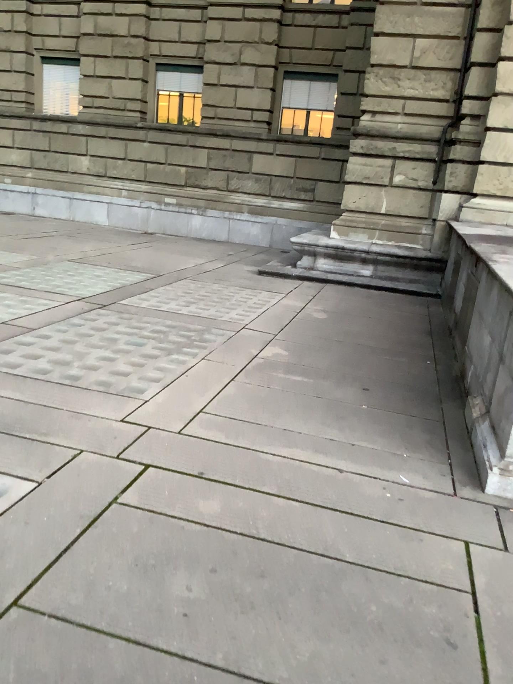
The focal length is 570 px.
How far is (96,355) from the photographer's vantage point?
4.85m

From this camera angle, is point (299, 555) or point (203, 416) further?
point (203, 416)

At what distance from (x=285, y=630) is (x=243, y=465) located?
1.25 metres

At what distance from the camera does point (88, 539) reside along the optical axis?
2.47 metres

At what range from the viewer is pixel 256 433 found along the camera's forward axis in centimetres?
372

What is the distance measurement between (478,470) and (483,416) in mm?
722

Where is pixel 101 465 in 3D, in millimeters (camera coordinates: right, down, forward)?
(-843, 714, 3102)

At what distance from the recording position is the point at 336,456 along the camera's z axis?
3.51 m

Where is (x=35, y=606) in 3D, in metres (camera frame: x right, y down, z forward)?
(-0.81, 1.00, 2.07)

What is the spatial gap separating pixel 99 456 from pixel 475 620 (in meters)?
2.04

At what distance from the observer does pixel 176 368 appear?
15.5 ft

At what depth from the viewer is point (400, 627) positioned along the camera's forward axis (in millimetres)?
2168

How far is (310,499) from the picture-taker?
3000 mm

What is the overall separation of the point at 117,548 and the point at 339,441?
5.72 ft

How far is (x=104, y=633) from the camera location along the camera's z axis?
6.53 feet

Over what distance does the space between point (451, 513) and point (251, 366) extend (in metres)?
2.33

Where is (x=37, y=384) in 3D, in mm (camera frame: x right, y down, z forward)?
(-1585, 365, 4117)

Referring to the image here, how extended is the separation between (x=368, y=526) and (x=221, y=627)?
3.32ft

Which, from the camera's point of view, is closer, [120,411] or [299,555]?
[299,555]

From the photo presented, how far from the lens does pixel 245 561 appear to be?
2.46m
